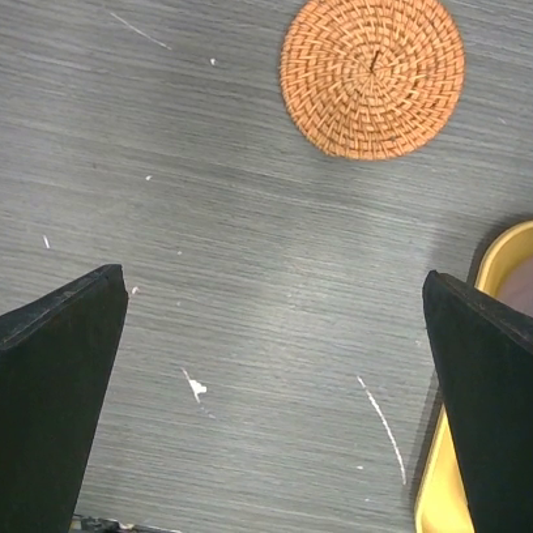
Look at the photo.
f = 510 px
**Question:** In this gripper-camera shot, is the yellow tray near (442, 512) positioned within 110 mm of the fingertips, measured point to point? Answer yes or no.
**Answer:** No

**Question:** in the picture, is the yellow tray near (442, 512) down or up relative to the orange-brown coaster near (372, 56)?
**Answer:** Down

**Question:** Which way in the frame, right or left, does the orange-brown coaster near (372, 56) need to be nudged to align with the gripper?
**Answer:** Left

